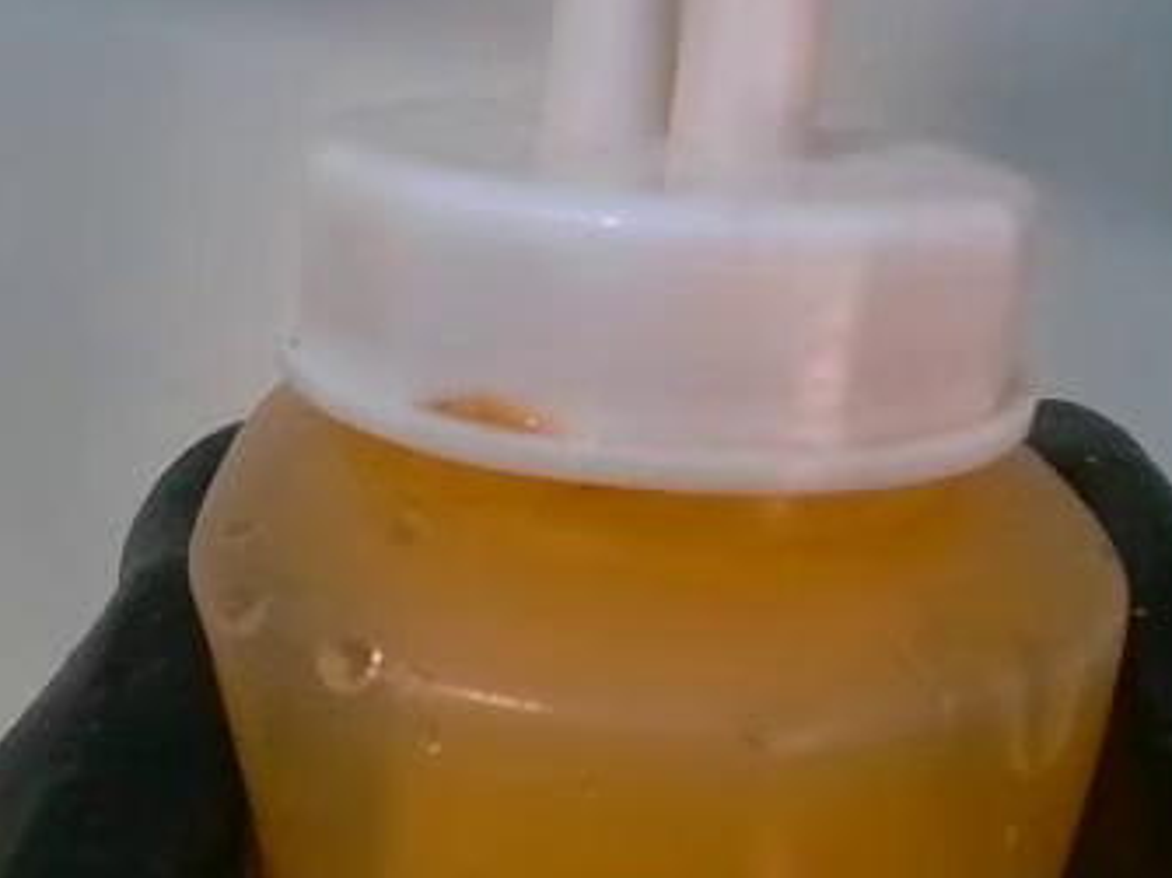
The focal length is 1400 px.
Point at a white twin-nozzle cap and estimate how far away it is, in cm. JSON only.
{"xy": [666, 285], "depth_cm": 5.7}
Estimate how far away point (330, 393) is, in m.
0.062
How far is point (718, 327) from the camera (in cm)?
5.8
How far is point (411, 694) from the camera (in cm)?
5.7
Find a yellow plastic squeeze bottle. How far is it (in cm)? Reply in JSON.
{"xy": [558, 466], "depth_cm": 5.8}
